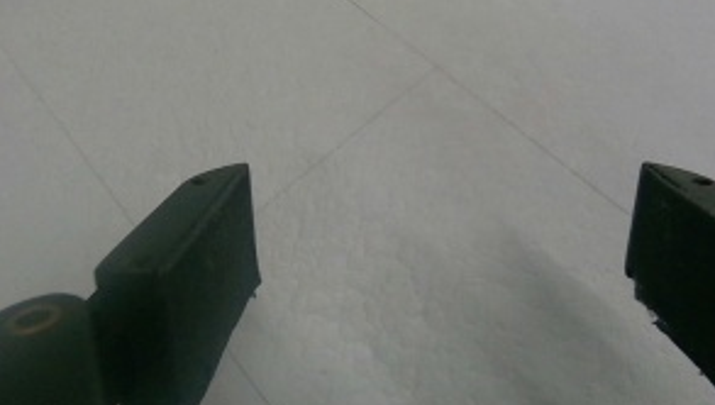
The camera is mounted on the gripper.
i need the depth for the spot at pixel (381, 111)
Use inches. 6.0 in
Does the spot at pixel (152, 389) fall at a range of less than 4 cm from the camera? no
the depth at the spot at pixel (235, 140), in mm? 153 mm
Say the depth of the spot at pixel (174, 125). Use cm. 15.7 cm
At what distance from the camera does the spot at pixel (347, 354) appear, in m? 0.125 m
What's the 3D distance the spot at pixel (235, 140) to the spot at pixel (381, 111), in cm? 4.2 cm
